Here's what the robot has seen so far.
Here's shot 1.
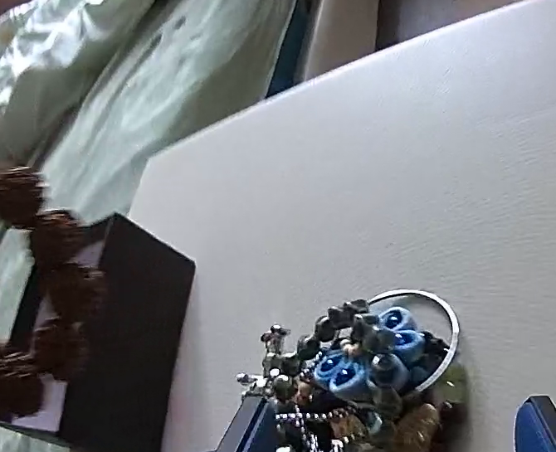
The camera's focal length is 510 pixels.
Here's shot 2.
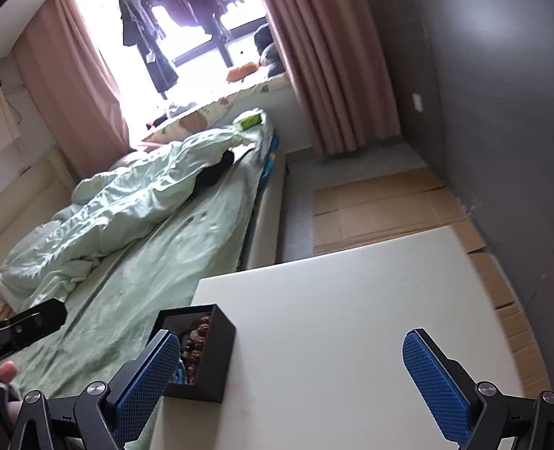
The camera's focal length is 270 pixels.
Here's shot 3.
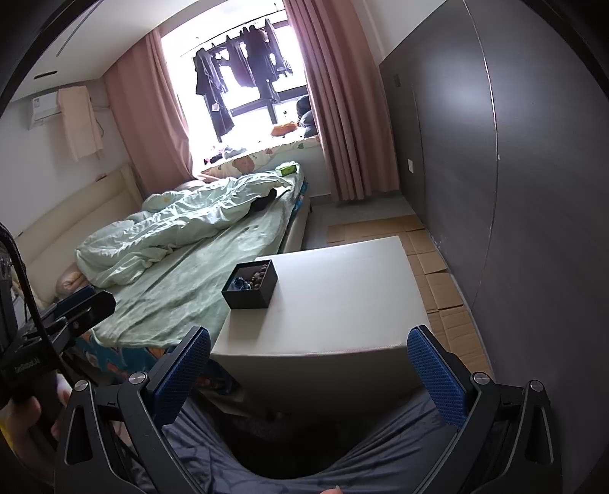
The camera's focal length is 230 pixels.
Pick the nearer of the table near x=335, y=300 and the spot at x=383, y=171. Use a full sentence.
Weighing the table near x=335, y=300 against the spot at x=383, y=171 for camera distance, the nearer is the table near x=335, y=300.
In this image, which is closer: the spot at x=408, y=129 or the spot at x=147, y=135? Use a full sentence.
Of the spot at x=408, y=129 and the spot at x=147, y=135, the camera is closer to the spot at x=408, y=129.
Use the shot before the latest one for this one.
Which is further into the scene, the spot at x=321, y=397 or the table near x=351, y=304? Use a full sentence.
Measured from the camera, the farther of the spot at x=321, y=397 and the table near x=351, y=304 is the table near x=351, y=304.
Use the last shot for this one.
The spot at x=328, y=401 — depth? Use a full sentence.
Relative to the camera, the spot at x=328, y=401 sits at a depth of 0.507 m.
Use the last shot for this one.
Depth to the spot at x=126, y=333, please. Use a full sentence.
The photo places the spot at x=126, y=333 at a depth of 0.564 m.
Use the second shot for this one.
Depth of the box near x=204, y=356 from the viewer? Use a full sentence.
The box near x=204, y=356 lies at roughly 0.265 m from the camera.
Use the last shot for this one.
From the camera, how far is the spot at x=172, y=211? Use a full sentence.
In camera coordinates, the spot at x=172, y=211 has a depth of 1.331 m.
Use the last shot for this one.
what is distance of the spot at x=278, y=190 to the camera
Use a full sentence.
The camera sees the spot at x=278, y=190 at a depth of 1.290 m.
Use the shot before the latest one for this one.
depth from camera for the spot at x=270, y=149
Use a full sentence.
Along the camera's viewing axis, the spot at x=270, y=149 is 1.349 m out.
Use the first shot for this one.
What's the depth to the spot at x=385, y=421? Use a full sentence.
From the look of it, the spot at x=385, y=421 is 0.148 m from the camera.
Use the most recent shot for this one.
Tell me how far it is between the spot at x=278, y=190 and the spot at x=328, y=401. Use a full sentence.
The 3D distance between the spot at x=278, y=190 and the spot at x=328, y=401 comes to 1.110 m.
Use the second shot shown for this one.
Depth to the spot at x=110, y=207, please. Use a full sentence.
The estimated depth of the spot at x=110, y=207 from the camera is 0.835 m.
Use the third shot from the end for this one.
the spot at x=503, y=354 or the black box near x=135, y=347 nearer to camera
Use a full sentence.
Of the spot at x=503, y=354 and the black box near x=135, y=347, nearest the camera position is the spot at x=503, y=354.
